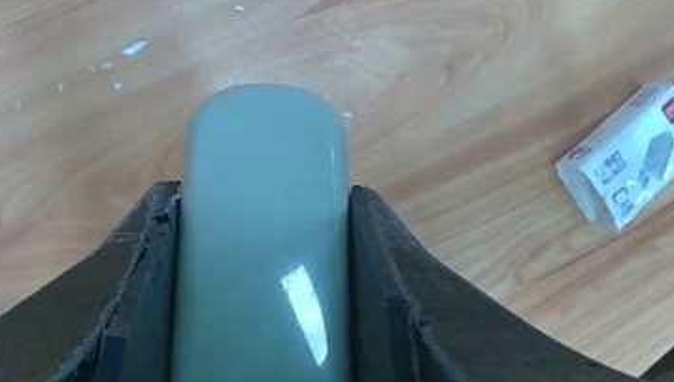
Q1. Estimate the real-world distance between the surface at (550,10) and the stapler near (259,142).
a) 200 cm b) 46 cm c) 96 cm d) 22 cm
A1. d

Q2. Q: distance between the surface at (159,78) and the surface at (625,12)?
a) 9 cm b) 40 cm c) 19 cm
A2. c

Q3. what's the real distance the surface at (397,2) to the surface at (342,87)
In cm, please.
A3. 4 cm

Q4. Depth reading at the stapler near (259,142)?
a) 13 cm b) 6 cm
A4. a

